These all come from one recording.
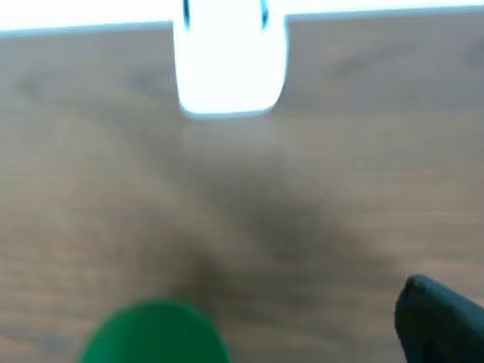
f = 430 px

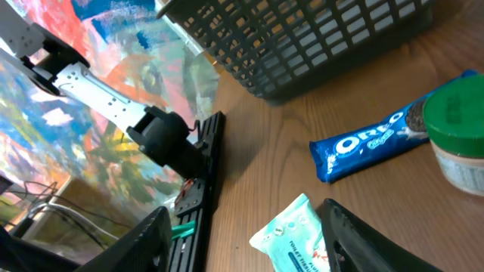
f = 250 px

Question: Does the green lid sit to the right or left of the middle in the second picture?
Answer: right

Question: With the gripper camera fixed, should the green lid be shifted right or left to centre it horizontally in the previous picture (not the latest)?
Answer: right

